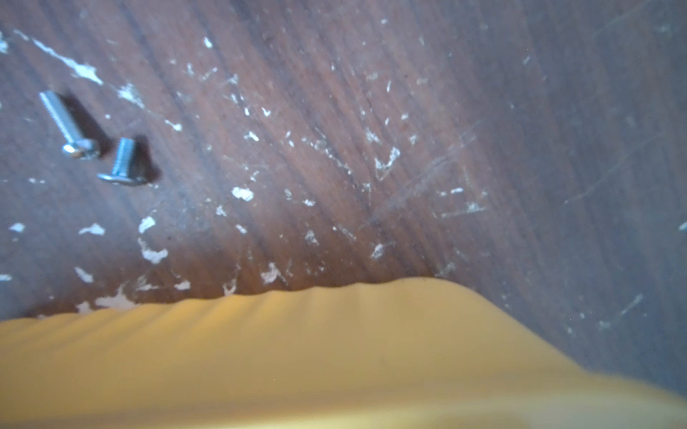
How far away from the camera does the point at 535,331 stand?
99 millimetres

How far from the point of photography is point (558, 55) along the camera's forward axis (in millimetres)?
85

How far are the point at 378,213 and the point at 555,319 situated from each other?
0.276 feet

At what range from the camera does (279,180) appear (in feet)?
0.292

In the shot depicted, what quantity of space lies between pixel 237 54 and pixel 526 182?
0.371 ft

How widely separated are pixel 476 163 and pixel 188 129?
0.345 feet

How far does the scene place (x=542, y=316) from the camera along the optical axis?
0.322ft

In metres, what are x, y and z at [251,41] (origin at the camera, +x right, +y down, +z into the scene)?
(-0.031, -0.054, 0.082)

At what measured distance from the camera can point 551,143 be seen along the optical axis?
89mm

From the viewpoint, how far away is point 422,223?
92mm

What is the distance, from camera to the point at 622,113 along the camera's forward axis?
0.088m

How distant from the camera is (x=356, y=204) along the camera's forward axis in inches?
3.57

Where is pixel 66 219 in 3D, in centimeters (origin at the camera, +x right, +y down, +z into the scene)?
(-10.3, 0.3, 8.9)

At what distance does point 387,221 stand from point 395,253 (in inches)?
0.48
